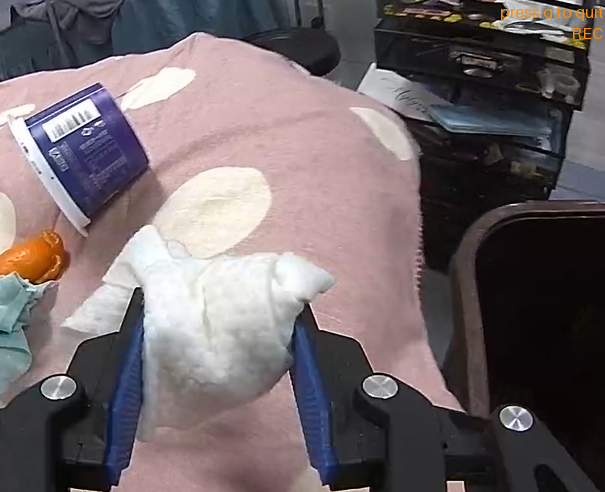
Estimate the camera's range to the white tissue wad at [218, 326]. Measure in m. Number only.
0.106
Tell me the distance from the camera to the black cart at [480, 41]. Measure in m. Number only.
0.577
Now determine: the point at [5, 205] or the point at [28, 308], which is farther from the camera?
point at [5, 205]
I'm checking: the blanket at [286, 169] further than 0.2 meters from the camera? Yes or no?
yes
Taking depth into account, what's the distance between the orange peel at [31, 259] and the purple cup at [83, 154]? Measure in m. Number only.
0.091
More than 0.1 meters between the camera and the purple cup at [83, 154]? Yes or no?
yes
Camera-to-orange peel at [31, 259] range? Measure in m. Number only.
0.266
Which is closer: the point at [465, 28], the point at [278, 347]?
point at [278, 347]
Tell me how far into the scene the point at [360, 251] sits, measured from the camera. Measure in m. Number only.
0.248
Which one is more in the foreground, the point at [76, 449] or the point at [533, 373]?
point at [76, 449]
